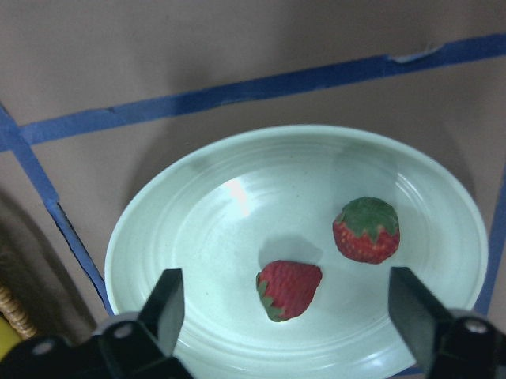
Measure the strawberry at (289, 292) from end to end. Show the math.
True size ≈ 3.0 cm
Edges: (289, 261), (289, 318)
Size in pixels = 318 − 261 = 57 px
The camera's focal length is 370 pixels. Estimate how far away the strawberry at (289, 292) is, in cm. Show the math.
Distance from the camera = focal length × true size / size in pixels = 370 × 3.0 / 57 = 19.5 cm
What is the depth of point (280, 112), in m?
0.167
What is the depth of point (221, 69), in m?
0.156
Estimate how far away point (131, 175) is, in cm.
18.4
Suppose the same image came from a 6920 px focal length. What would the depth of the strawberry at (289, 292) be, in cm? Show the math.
Distance from the camera = focal length × true size / size in pixels = 6920 × 3.0 / 57 = 364.2 cm
